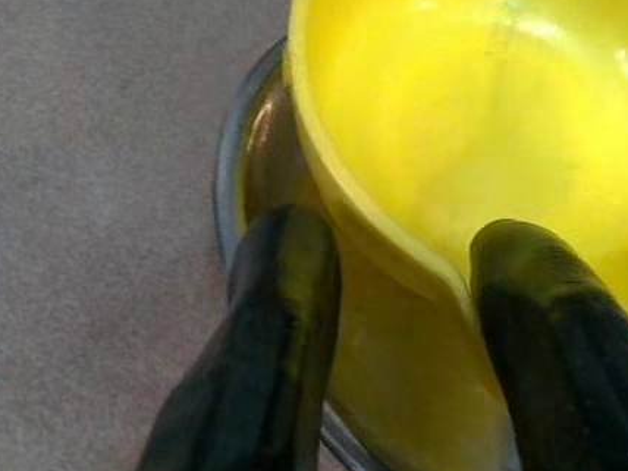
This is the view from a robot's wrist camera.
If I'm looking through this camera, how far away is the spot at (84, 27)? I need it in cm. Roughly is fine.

19

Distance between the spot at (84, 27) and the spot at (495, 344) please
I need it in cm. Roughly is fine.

16

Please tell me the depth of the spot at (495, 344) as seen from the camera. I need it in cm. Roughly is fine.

8

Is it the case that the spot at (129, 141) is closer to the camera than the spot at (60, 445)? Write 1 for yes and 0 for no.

0

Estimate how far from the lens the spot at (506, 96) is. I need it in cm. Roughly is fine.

16

